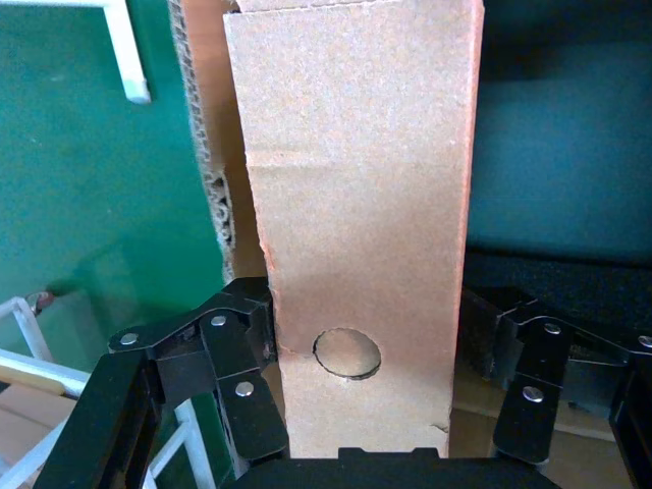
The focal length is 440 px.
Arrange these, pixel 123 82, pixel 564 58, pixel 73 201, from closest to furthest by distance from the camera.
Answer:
pixel 564 58 < pixel 123 82 < pixel 73 201

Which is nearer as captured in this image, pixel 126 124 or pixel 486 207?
pixel 486 207

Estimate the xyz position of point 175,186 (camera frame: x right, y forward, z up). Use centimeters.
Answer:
(-43.0, 127.0, 16.4)

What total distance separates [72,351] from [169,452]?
86.1 cm

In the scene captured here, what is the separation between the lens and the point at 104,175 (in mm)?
1347

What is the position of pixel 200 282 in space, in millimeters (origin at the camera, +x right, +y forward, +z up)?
(-413, 1454, -126)

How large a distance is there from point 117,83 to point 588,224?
1171 mm

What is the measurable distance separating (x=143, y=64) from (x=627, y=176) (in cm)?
109.6

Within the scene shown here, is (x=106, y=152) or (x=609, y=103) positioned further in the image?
(x=106, y=152)

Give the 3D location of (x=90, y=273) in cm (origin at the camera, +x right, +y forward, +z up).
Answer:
(-87.5, 163.9, -10.8)

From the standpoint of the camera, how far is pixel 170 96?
111.9 centimetres

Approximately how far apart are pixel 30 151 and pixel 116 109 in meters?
0.429

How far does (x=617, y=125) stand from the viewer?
1.062 feet

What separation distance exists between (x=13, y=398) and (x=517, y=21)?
4.633 feet

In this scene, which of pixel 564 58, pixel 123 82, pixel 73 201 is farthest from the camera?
pixel 73 201

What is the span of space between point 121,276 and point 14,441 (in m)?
0.639

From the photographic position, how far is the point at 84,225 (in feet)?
4.934

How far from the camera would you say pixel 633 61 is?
0.304m

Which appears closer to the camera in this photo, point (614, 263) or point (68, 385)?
point (614, 263)

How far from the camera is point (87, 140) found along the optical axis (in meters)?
1.292

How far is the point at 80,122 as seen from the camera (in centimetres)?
126.6

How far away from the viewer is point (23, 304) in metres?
1.618

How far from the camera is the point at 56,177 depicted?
1424mm
